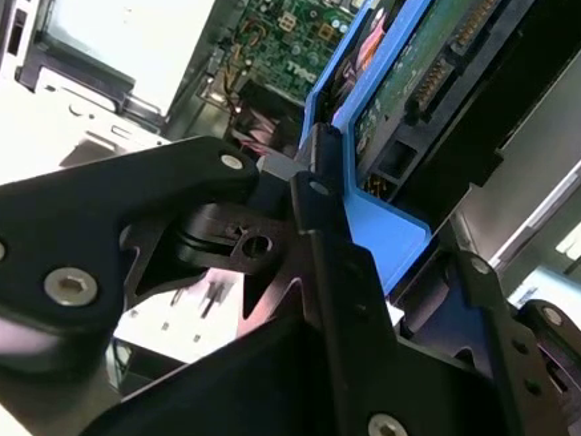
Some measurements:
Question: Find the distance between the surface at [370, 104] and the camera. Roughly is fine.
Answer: 15 cm

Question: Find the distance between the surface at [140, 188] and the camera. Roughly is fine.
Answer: 9 cm

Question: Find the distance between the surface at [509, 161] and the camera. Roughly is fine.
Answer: 42 cm

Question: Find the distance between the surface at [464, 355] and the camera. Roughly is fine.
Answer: 10 cm

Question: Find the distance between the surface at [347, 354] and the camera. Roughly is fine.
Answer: 7 cm

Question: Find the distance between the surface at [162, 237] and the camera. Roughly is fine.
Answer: 10 cm

